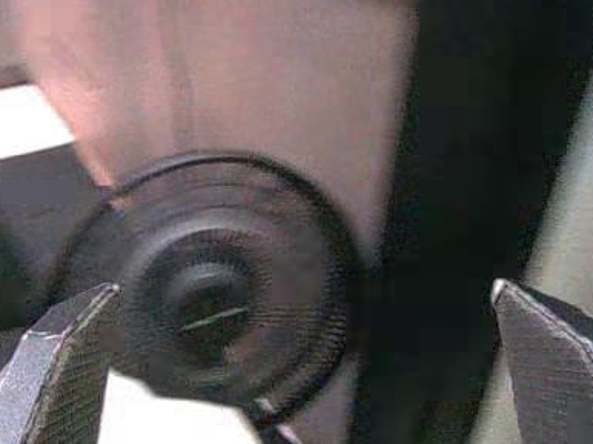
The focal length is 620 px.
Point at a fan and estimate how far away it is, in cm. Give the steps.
Location: (231, 258)
Opposite edges: (104, 203), (340, 360)
Apparent span = √((340 − 104)² + (360 − 203)²) = 283 px
True span ≈ 29.0 cm
Distance = focal length × true span / apparent span = 620 × 29.0 / 283 = 63.5 cm
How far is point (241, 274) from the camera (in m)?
0.648
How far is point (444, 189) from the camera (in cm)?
44.1
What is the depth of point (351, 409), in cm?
64.3
